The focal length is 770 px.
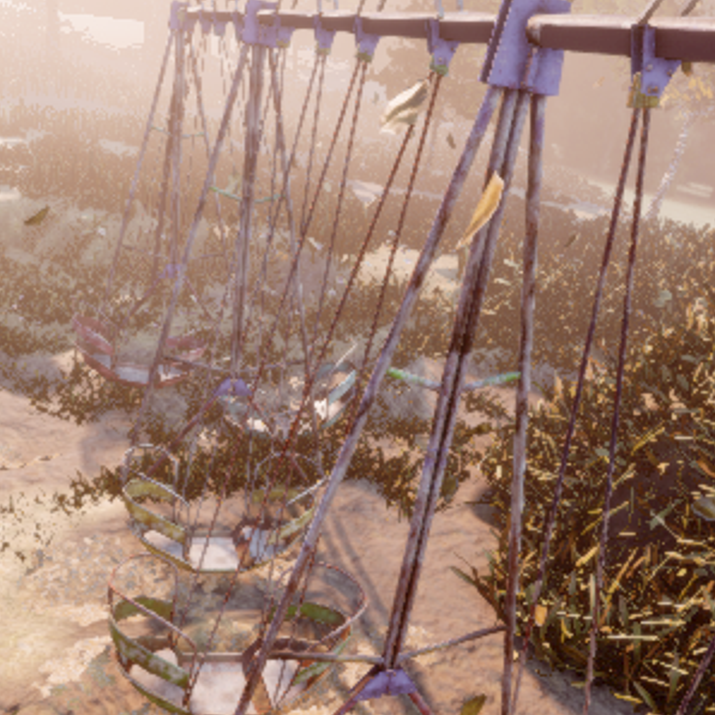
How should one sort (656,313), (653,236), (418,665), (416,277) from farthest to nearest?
1. (653,236)
2. (656,313)
3. (418,665)
4. (416,277)

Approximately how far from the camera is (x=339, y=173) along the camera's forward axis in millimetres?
40982

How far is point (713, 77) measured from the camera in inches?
1851

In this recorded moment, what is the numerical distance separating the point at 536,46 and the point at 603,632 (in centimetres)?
713

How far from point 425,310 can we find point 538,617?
541 inches

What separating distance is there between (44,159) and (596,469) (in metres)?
24.5

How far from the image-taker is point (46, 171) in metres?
26.6

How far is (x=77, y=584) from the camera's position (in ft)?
30.0

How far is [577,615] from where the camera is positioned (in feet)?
27.7

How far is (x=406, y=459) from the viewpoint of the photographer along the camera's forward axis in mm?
12917

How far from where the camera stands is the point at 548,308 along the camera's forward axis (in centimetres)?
2160

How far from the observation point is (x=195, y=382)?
1590 centimetres

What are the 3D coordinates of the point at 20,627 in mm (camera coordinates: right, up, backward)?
(-3797, -3076, -8355)

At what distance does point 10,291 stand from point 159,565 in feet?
36.9

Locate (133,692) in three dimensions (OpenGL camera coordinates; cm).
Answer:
(-240, -360, -776)

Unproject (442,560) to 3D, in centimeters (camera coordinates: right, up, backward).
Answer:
(122, -293, -1056)

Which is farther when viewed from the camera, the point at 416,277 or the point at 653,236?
the point at 653,236

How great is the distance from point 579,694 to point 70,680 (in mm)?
5564

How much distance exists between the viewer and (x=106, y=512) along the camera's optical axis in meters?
10.4

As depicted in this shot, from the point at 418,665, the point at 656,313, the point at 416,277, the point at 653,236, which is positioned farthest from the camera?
the point at 653,236

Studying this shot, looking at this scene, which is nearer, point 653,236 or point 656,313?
point 656,313

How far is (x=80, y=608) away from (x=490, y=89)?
24.5 feet
